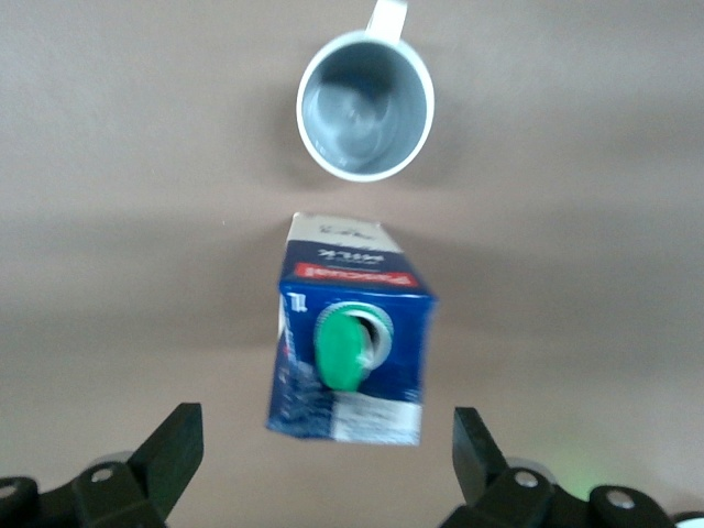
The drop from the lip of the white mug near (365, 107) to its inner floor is 94 mm.
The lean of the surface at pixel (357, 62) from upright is 8 deg.
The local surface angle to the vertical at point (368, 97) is 85 deg.
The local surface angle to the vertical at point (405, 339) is 85 deg.
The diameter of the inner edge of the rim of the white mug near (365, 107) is 77 mm.
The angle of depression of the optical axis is 74 deg.
